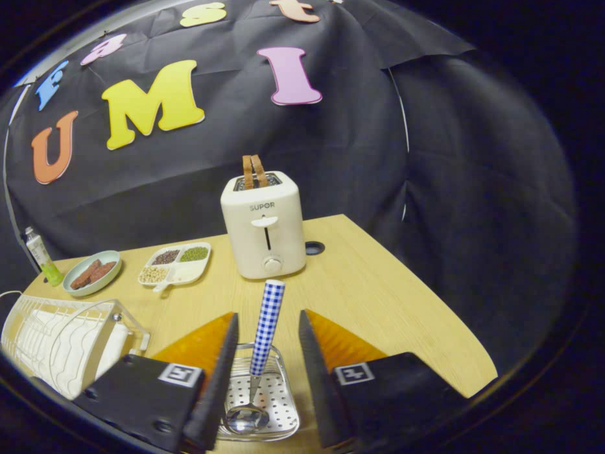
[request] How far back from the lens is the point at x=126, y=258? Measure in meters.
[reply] 0.425 m
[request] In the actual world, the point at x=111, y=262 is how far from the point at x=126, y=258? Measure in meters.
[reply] 0.050 m
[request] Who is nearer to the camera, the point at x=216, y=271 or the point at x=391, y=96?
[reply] the point at x=216, y=271
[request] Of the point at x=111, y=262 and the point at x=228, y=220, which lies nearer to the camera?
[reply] the point at x=228, y=220
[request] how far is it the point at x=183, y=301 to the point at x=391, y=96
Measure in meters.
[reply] 0.922 m
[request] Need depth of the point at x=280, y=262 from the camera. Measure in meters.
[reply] 0.328 m
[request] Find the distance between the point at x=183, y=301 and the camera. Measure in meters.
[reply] 0.294 m
